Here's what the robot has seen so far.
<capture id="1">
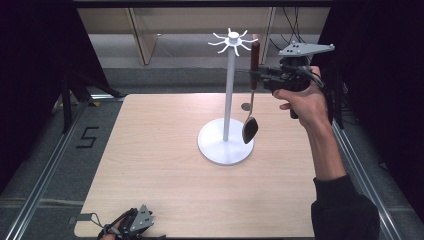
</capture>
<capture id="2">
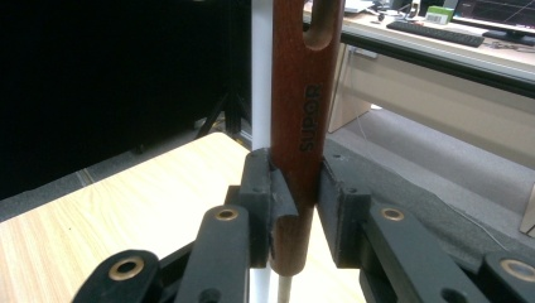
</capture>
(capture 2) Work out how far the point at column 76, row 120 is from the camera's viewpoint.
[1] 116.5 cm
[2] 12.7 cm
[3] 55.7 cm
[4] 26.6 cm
[1]
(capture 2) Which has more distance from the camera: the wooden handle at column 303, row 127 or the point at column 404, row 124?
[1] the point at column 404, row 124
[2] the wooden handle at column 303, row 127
[1]
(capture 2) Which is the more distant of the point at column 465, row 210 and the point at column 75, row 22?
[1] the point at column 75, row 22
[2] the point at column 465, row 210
[2]
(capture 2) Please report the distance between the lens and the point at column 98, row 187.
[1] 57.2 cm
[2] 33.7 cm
[1]
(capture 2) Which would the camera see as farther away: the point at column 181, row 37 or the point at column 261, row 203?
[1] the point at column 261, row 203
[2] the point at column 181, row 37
[2]
